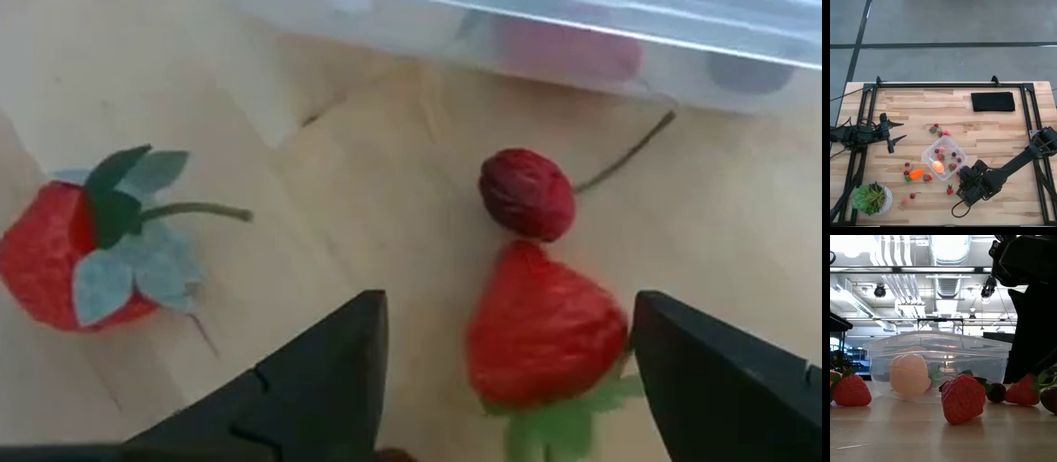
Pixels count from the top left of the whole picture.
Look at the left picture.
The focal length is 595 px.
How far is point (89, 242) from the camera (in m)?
0.112
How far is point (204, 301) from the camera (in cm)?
13.7
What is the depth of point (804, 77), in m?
0.145
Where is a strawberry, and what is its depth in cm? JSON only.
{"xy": [542, 327], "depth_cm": 11.2}
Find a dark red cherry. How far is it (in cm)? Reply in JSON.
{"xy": [527, 193], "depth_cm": 12.3}
